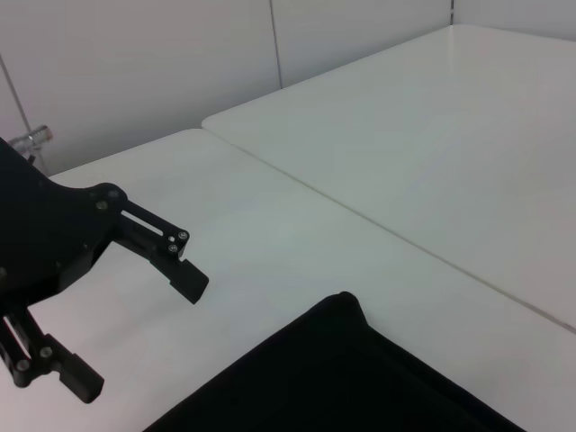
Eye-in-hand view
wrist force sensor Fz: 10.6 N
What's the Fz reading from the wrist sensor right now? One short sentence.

The wrist sensor reads an Fz of 10.6 N.

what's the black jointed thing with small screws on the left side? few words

a robot gripper

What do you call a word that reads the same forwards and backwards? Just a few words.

a palindrome

What distance separates the surface at [42, 407] from the camera (m)? Round it.

0.39 m.

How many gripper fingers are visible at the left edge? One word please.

Two

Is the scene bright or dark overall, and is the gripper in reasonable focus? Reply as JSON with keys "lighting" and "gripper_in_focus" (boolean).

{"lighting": "bright", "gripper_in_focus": true}

The spot seen at [360, 388] is how far from the camera (m)? Round it.

0.36 m.

